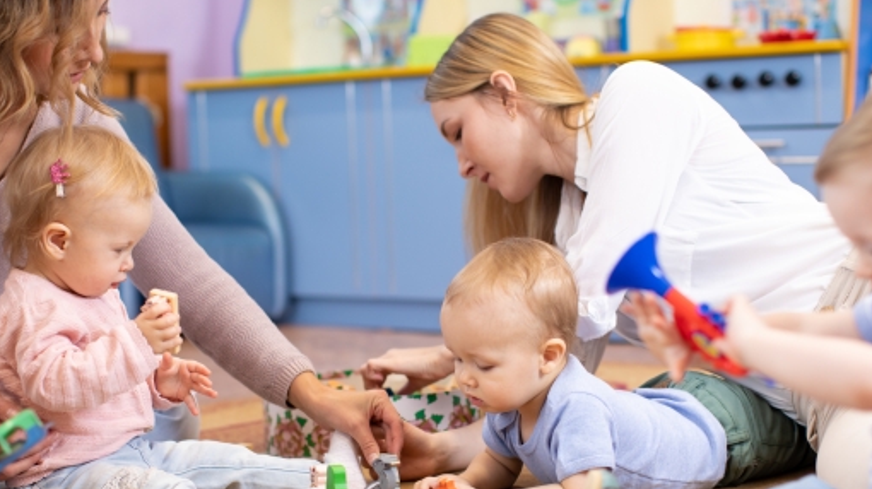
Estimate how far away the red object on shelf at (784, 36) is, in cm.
306.6
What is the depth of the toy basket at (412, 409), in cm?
183.7
